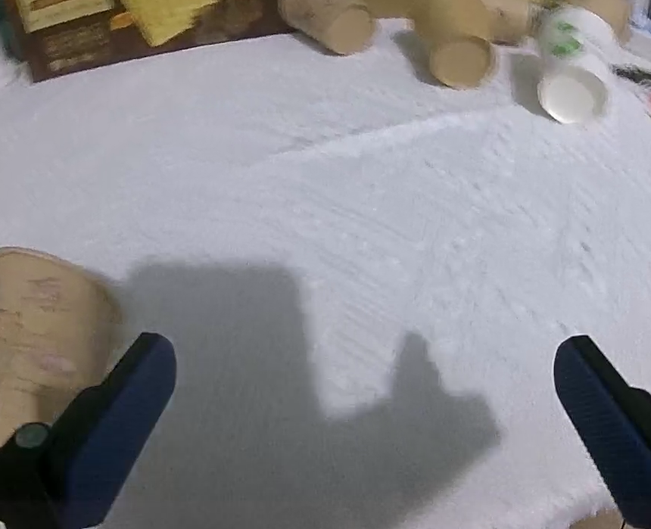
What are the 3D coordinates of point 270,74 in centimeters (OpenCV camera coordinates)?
(-5.1, -16.9, 39.1)

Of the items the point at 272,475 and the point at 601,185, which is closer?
the point at 272,475

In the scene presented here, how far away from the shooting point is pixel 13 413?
140 millimetres

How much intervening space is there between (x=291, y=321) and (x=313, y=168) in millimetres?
116

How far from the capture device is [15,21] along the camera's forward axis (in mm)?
384

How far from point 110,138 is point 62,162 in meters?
0.046

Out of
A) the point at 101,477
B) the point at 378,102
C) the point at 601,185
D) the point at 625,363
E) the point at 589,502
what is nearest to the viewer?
the point at 101,477

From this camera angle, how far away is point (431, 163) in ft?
0.958

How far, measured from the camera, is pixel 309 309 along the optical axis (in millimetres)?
228

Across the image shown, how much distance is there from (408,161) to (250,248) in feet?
0.390

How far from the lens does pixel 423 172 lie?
0.939 ft

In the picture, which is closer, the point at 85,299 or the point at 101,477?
the point at 101,477

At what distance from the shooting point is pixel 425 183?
0.280 meters

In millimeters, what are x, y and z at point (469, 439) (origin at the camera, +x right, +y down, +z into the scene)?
(58, 74, 178)

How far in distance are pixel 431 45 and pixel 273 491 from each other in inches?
13.17

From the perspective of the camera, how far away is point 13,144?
1.170ft

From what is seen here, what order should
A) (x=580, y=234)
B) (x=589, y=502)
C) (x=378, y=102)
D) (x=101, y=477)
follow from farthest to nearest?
(x=378, y=102) → (x=580, y=234) → (x=589, y=502) → (x=101, y=477)

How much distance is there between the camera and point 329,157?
0.304 metres

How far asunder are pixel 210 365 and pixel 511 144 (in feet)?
0.790

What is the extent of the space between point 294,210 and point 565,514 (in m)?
0.217

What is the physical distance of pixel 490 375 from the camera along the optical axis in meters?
0.195

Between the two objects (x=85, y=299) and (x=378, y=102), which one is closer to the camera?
(x=85, y=299)

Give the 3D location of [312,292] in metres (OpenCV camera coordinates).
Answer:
(-0.007, 0.014, 0.235)
